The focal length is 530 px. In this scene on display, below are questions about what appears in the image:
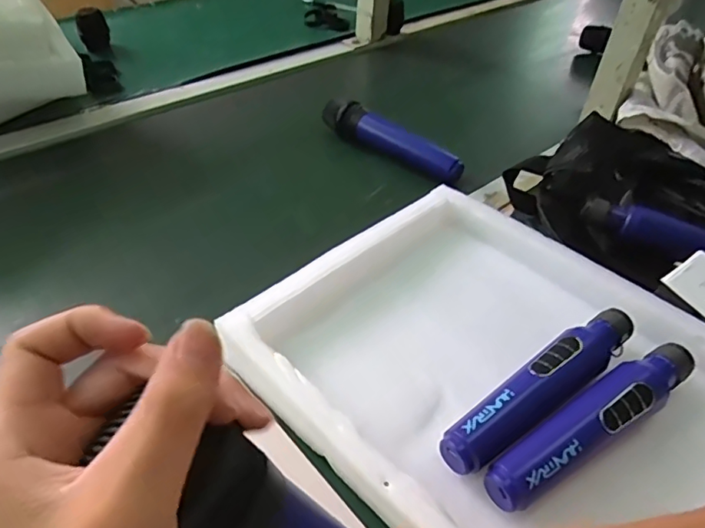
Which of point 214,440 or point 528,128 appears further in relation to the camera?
point 528,128

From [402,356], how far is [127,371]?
26.2 cm

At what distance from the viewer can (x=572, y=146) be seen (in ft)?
1.885

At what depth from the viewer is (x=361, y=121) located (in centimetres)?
69.5

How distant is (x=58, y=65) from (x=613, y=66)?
69.4cm

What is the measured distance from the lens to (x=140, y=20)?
1.010m

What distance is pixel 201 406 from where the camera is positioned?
161 mm

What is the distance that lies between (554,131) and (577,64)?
21.1 cm

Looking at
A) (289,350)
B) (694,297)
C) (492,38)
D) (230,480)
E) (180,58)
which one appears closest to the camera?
(230,480)

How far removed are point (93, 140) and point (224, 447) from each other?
591 millimetres

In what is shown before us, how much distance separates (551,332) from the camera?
456 millimetres

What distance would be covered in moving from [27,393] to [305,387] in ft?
0.711

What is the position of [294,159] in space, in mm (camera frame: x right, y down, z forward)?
(-71, -128, 653)

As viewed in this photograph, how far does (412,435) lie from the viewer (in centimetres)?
37.7

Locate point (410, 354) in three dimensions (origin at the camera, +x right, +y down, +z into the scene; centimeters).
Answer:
(4.6, 7.2, 42.3)

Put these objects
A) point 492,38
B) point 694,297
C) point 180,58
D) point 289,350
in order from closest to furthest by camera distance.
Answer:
point 289,350
point 694,297
point 180,58
point 492,38

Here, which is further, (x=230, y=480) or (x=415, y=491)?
(x=415, y=491)

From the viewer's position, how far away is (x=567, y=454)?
0.337m

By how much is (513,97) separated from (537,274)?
27.70 inches

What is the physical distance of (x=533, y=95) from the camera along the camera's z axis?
1.062 metres

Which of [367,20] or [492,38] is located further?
[492,38]

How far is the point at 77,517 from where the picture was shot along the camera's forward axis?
0.462 ft

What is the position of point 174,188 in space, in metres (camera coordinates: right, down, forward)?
(-0.223, -0.095, 0.671)
